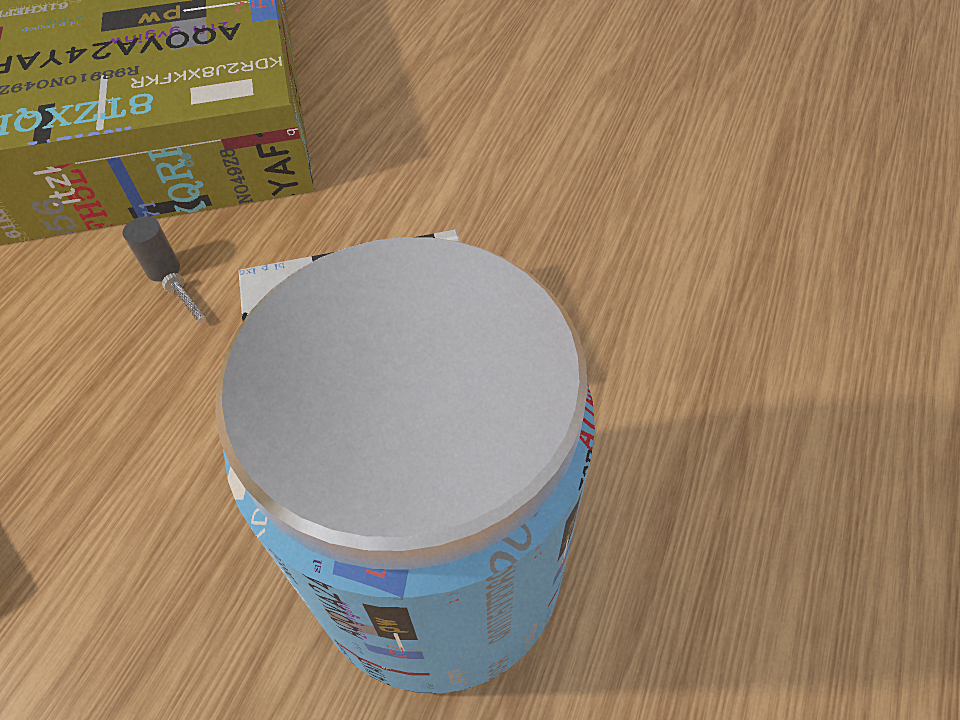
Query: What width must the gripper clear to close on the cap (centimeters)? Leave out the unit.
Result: 1.6
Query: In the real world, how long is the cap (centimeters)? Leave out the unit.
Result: 2.8
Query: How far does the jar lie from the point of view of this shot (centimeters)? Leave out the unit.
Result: 15.1
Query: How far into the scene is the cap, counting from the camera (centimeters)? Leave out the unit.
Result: 33.5
